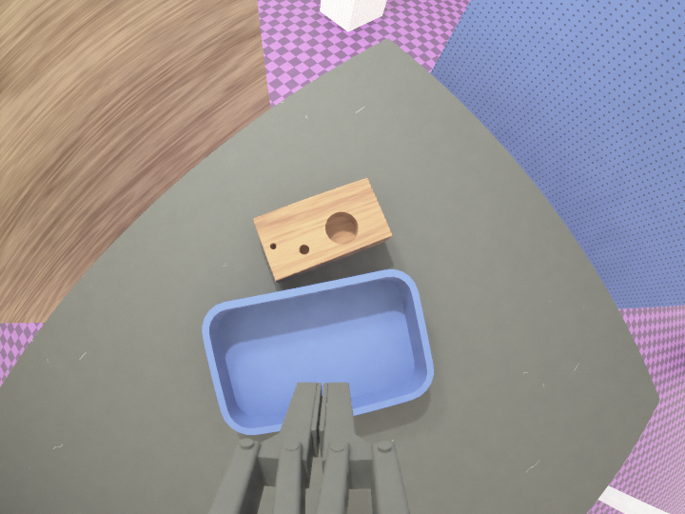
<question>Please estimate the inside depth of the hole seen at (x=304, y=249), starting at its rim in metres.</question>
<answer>0.010 m.</answer>
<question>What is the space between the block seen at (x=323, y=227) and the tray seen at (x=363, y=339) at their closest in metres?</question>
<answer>0.009 m.</answer>
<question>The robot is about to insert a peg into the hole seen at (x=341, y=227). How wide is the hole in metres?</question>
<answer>0.027 m.</answer>
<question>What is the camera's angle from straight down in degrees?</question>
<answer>11°.</answer>
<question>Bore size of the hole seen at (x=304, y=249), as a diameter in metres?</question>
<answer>0.008 m.</answer>
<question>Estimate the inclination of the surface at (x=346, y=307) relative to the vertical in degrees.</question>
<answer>90°.</answer>
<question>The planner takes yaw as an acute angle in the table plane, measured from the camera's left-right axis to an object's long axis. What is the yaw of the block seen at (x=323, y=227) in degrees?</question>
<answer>22°.</answer>
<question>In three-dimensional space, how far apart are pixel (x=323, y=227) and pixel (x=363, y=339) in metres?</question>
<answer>0.100 m.</answer>
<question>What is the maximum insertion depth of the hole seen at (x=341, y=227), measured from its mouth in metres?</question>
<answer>0.015 m.</answer>
